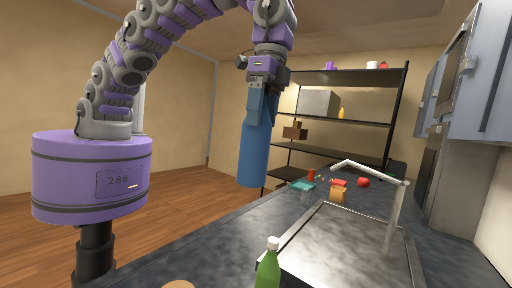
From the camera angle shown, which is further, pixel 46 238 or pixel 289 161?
pixel 289 161

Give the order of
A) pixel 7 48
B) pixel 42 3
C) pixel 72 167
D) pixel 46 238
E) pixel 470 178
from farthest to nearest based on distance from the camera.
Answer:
pixel 42 3 > pixel 7 48 > pixel 46 238 > pixel 470 178 > pixel 72 167

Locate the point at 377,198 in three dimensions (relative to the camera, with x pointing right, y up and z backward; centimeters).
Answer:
(96.5, -43.3, -153.4)

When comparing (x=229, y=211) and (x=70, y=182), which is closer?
(x=70, y=182)

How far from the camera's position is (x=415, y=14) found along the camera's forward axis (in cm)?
190.9

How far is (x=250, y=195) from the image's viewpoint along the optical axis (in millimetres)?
3599

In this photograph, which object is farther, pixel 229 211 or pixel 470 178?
pixel 229 211

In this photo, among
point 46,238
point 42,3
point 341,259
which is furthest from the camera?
point 42,3

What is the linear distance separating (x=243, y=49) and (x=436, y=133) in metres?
3.342

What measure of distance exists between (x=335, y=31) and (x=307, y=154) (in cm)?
197.2

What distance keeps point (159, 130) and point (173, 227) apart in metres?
2.411

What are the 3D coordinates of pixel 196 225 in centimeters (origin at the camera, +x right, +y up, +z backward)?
(-74.9, -102.6, -243.3)

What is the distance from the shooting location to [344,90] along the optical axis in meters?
3.192

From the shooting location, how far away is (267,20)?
0.357m

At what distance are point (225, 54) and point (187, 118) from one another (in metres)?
1.696

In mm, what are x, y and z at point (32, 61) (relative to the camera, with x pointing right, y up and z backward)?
(-2902, 1071, -2508)

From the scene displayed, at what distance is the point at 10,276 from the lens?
4.805 feet

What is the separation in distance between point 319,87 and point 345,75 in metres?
0.986

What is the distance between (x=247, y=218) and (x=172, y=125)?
12.731 feet

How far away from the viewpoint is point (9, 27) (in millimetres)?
2317

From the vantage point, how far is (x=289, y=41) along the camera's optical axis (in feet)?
1.290

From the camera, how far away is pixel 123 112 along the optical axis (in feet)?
2.270

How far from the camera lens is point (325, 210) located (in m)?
1.127
